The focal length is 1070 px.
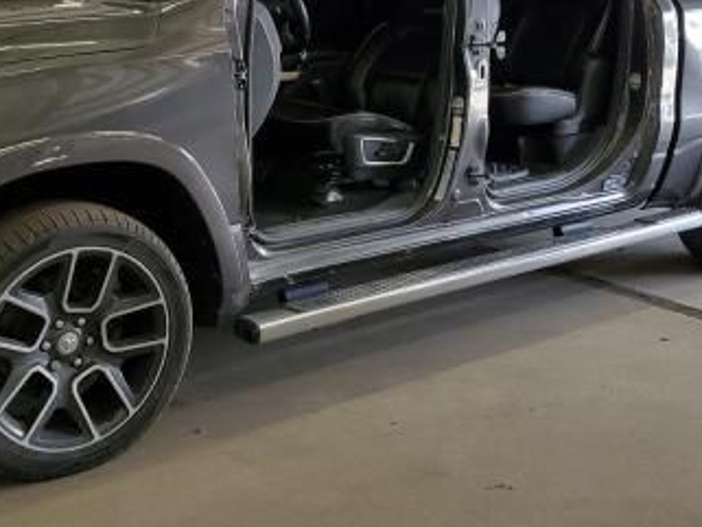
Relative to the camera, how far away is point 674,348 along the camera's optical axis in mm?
3947

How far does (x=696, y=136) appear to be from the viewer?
4.44 metres

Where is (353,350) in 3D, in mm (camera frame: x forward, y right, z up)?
(3818, 4, -305)

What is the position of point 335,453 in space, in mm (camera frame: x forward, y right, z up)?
(3056, -46, -530)

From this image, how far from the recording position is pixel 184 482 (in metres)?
2.86

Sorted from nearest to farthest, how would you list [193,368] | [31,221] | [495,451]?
[31,221] → [495,451] → [193,368]

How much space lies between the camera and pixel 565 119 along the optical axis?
4.34m

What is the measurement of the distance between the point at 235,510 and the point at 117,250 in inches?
28.5

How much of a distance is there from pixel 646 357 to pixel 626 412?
0.52 meters

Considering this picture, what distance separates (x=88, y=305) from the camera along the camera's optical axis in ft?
9.08

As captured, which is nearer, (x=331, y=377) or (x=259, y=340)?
(x=259, y=340)

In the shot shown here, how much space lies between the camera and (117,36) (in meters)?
2.72

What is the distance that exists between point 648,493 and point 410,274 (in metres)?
1.06

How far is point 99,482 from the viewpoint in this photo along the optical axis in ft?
9.33

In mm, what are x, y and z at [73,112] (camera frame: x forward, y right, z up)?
(2600, -690, 374)

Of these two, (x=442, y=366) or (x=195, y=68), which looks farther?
(x=442, y=366)

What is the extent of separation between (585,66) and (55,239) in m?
2.53

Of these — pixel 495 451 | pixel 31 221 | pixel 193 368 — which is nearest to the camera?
pixel 31 221

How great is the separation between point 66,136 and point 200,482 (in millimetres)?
978

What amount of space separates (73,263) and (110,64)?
518mm

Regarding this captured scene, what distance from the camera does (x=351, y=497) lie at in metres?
2.81

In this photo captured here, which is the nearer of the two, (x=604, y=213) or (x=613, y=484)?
(x=613, y=484)

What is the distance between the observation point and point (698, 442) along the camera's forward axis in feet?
10.4
